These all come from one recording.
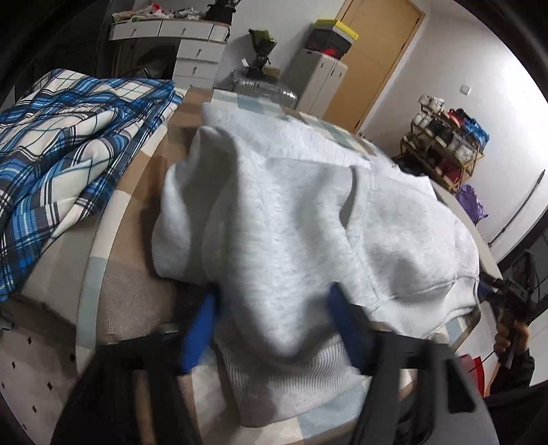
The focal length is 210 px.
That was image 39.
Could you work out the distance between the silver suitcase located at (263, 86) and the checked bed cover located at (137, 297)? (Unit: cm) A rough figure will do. 148 cm
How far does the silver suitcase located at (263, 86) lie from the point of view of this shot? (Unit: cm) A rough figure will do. 117 cm
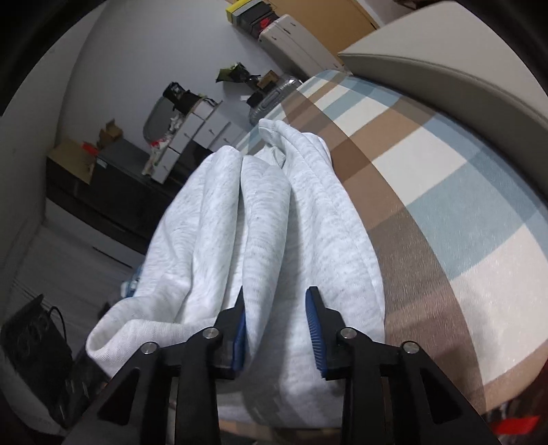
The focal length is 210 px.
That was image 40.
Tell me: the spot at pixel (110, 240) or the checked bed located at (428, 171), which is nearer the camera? the checked bed located at (428, 171)
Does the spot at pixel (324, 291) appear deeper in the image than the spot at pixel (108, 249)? no
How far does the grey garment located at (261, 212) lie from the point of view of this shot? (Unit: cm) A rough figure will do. 14 cm
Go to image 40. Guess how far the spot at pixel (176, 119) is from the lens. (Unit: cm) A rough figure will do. 156 cm
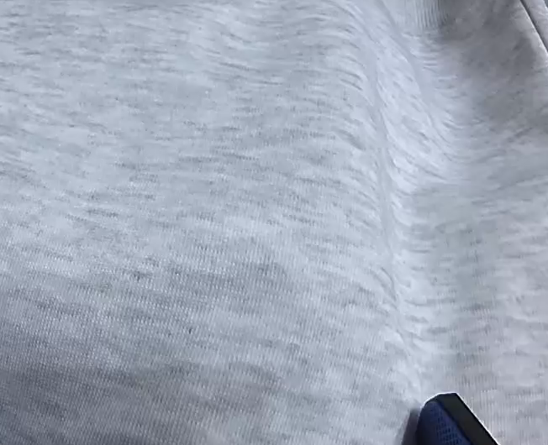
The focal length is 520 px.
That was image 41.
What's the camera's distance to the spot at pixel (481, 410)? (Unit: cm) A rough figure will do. 12 cm
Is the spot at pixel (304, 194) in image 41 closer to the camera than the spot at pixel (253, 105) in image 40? yes
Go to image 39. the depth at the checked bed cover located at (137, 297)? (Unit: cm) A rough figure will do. 12 cm
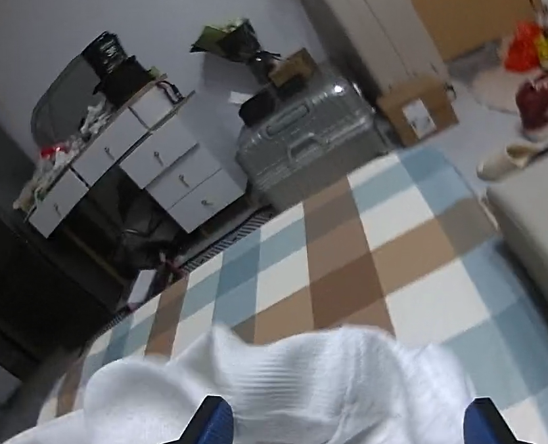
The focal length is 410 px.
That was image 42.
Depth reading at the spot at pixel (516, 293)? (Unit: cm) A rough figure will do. 24 cm
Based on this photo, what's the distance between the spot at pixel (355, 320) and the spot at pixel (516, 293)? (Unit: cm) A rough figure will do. 13 cm
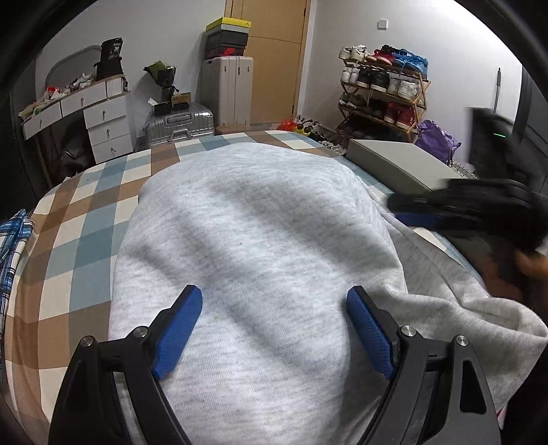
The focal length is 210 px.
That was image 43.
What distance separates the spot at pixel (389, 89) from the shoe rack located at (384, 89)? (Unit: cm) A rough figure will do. 4 cm
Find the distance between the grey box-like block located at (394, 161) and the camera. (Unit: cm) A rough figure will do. 36 cm
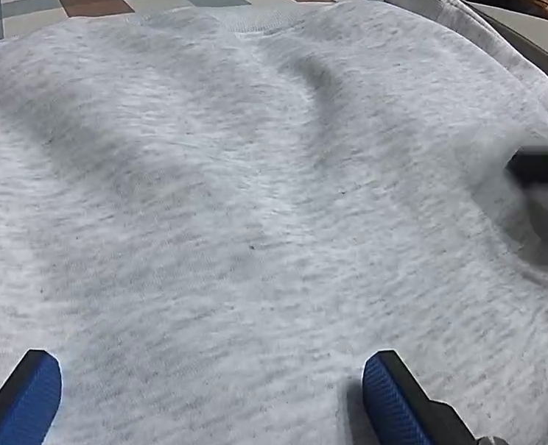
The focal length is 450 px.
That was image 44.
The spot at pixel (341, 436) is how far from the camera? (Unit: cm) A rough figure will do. 10 cm
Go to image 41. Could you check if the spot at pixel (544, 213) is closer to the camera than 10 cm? no
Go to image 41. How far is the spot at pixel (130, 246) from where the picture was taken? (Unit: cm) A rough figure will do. 12 cm
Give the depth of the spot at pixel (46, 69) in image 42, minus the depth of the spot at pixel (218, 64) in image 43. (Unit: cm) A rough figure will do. 71 cm
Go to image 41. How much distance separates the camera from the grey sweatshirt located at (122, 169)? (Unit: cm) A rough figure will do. 13 cm
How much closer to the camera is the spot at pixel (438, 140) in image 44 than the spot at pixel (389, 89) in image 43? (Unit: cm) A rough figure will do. 82 cm
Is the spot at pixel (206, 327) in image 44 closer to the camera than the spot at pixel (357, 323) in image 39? no
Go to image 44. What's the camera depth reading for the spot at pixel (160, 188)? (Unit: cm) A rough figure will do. 15 cm
